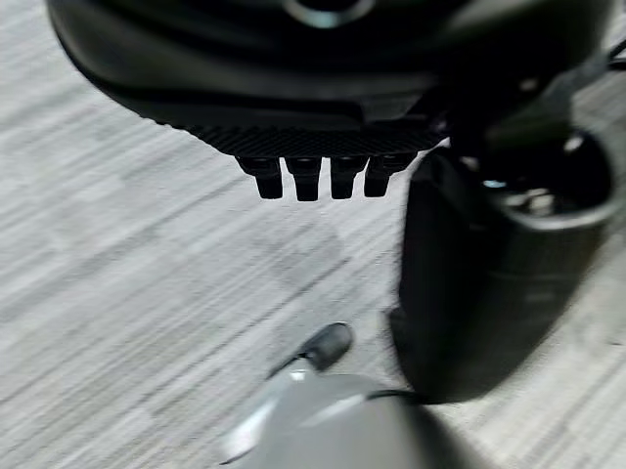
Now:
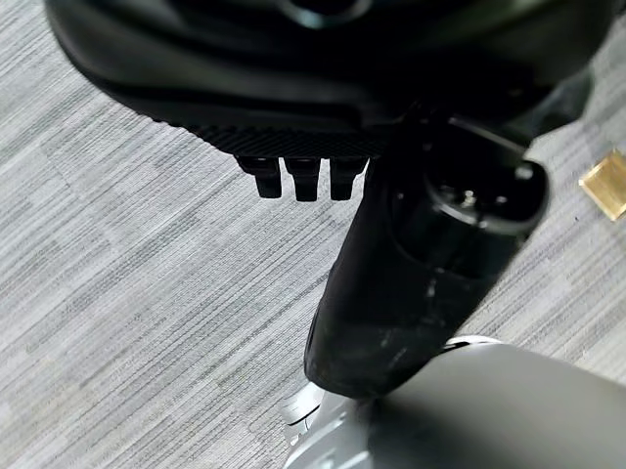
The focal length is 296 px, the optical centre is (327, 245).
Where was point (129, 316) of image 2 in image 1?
[62, 332]
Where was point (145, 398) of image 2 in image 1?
[64, 427]
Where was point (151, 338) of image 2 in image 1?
[82, 359]
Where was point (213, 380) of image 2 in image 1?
[147, 410]
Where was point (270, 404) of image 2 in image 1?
[207, 439]
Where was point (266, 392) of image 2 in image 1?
[204, 425]
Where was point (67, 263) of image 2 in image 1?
[4, 267]
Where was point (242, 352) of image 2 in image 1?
[184, 379]
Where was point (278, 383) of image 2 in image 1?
[219, 416]
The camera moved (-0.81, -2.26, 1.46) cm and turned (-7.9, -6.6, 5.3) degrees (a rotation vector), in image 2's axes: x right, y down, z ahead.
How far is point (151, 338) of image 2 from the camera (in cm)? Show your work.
Same point in image 1: (82, 359)
Lens distortion: small
Corrected for the turn = (82, 359) rotated by (7.9, 6.6, -5.3) degrees = (152, 325)
Disparity in y = 325 - 338 = -13 px
Pixels from centre = 325 - 245 = 80 px
Depth = (focal length * move down - pixels from centre * move ahead) / disparity = (296 * (-2.26) - 80 * 1.46) / (-13) = (-668.96 - 116.8) / (-13) = -785.76 / (-13) = 60.4 cm
